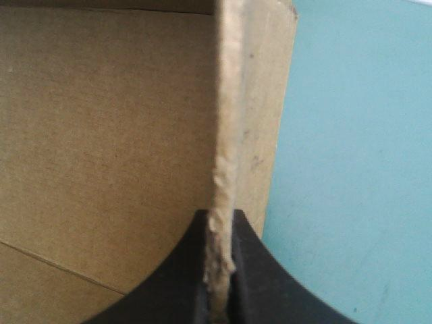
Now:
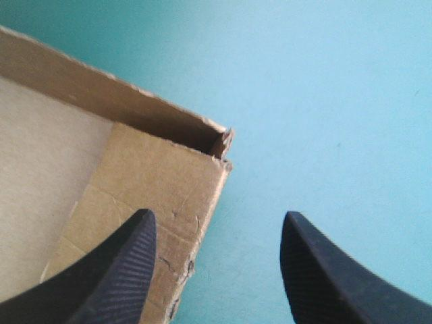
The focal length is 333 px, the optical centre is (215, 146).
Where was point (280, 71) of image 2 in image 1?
[337, 98]
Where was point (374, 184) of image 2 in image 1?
out of view
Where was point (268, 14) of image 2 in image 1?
[322, 59]
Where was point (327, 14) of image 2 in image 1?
[369, 52]
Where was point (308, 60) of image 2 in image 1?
[359, 87]
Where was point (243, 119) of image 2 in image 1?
[312, 136]
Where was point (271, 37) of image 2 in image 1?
[327, 75]
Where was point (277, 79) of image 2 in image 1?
[335, 104]
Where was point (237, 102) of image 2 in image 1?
[305, 124]
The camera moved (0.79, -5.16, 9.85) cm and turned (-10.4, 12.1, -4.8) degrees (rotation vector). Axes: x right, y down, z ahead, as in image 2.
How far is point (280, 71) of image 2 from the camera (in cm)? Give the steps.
Same point in image 1: (337, 98)
Lens distortion: small
Without the rotation = (337, 98) rotated by (10.4, -12.1, 4.8) degrees = (271, 46)
Shift in y = 46 − 71 = -25 px
Pixels from centre = 46 − 146 = -100 px
Depth = (focal length × move down − pixels from centre × move ahead) / shift = (333 × (-5.16) − (-100) × 9.85) / (-25) = (-1718.28 − (-985)) / (-25) = -733.28 / (-25) = 29.3 cm
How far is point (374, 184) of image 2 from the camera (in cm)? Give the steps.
Same point in image 1: out of view, so can't triangulate
Estimated depth ≈ 29.6 cm
